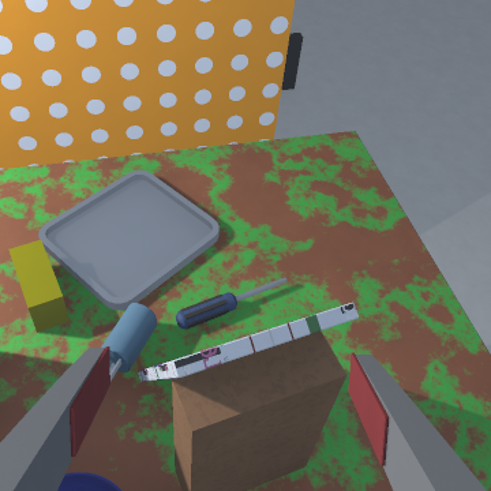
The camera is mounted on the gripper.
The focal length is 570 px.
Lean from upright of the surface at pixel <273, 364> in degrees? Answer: 90
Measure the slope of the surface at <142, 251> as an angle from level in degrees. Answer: 0
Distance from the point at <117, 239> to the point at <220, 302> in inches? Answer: 5
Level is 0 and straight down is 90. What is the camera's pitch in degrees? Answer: 49
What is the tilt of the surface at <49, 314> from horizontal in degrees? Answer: 90
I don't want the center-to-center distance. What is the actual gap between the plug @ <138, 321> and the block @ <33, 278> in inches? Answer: 2
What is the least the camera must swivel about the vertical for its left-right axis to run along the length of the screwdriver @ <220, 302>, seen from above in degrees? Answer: 29
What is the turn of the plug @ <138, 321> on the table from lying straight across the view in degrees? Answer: 68
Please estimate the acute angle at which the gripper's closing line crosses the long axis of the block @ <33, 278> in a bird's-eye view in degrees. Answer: 62
